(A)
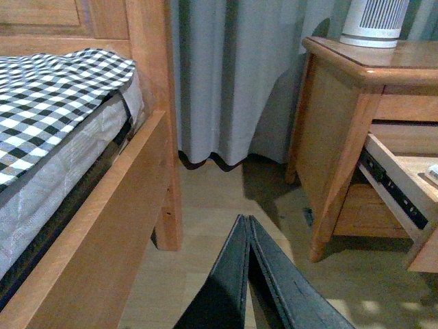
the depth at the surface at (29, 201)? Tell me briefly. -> 20.8 cm, roughly.
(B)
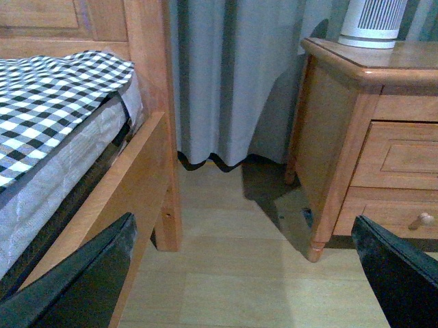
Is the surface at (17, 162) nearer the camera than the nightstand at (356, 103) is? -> yes
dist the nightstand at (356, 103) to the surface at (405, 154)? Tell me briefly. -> Somewhere around 15.1 cm.
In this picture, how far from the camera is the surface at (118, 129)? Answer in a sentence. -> It's about 37.2 cm away.
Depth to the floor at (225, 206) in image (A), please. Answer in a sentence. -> That's 87.7 cm.
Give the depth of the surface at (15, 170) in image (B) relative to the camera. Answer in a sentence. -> I'd estimate 20.0 cm.
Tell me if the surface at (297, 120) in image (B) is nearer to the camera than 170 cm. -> yes
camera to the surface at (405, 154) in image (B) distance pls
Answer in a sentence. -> The depth is 50.2 cm.
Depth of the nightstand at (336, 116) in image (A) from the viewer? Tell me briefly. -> Maybe 54.3 cm.
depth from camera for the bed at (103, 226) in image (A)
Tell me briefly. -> Depth: 26.6 cm.
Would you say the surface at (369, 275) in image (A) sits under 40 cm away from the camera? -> no
